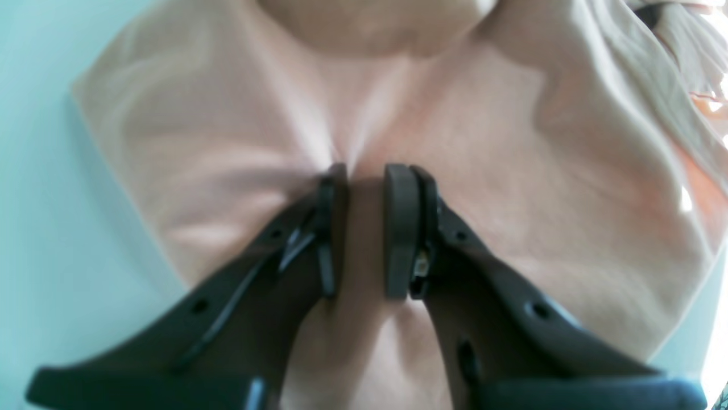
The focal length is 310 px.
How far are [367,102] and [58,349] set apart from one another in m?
0.14

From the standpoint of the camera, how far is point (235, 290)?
6.4cm

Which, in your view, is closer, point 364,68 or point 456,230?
point 456,230

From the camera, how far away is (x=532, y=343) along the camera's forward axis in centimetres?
5.4

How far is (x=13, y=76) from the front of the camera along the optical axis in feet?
0.35

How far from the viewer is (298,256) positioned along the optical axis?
8.1 centimetres

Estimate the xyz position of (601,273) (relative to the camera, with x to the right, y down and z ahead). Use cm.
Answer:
(8.6, 2.4, 11.4)

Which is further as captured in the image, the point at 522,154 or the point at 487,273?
the point at 522,154

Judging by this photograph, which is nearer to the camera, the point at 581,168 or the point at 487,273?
the point at 487,273

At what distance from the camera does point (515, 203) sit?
0.386ft

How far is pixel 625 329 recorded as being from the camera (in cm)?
10.7

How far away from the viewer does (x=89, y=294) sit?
104mm

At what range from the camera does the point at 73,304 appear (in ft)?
0.34

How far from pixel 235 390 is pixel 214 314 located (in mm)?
21

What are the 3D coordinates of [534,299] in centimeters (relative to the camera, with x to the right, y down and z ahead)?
(3.3, 1.8, 6.2)

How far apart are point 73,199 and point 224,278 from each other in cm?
8.4

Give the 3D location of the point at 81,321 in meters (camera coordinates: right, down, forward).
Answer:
(-0.098, 0.038, 0.103)

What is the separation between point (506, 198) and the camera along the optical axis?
0.386ft

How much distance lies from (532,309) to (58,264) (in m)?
0.14

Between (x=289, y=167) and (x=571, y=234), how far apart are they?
4.26 inches
